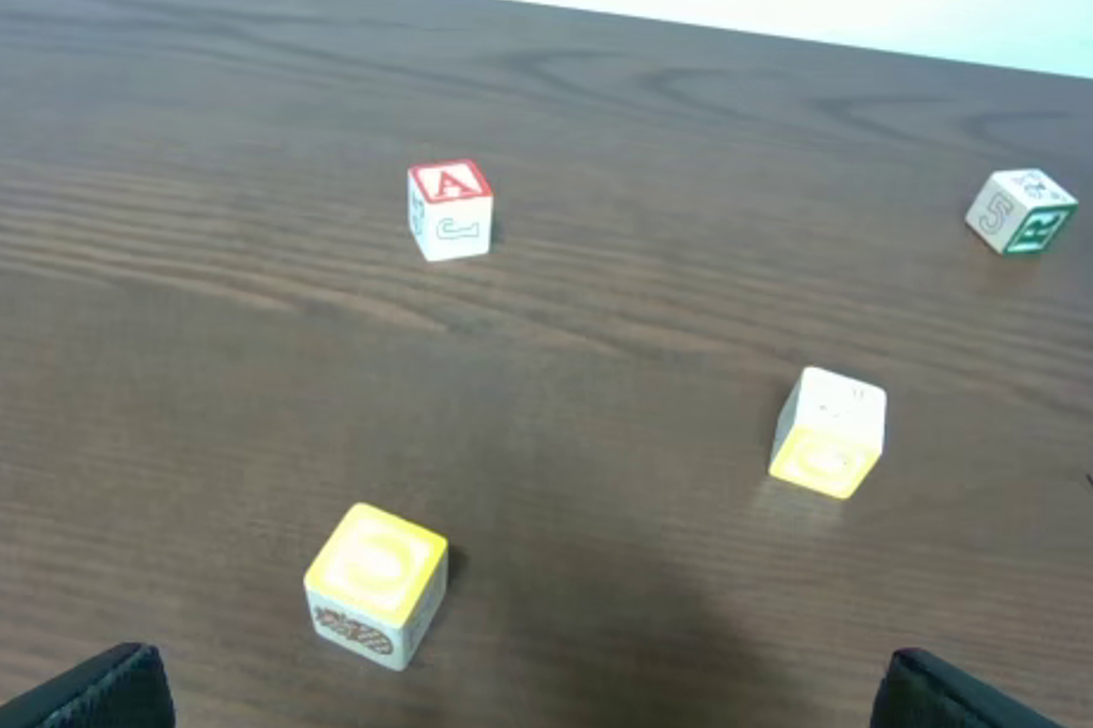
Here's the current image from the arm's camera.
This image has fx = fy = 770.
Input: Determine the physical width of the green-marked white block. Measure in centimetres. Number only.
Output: 4.3
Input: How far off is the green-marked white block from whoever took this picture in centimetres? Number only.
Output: 36.7
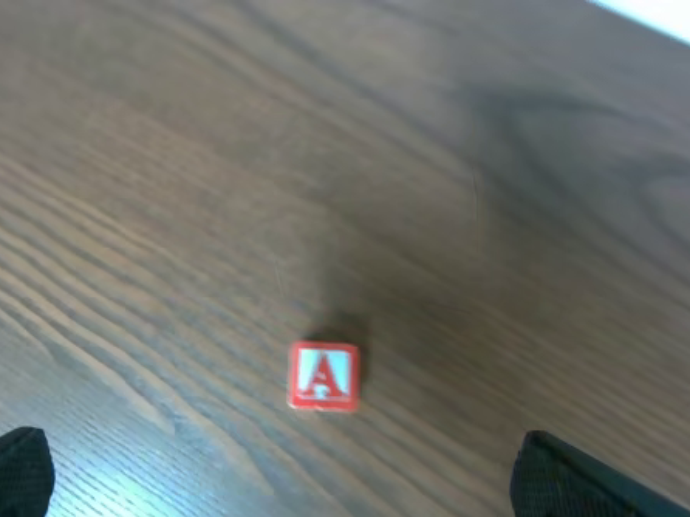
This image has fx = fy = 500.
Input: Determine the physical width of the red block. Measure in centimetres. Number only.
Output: 3.1
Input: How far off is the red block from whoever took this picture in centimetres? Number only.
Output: 22.8
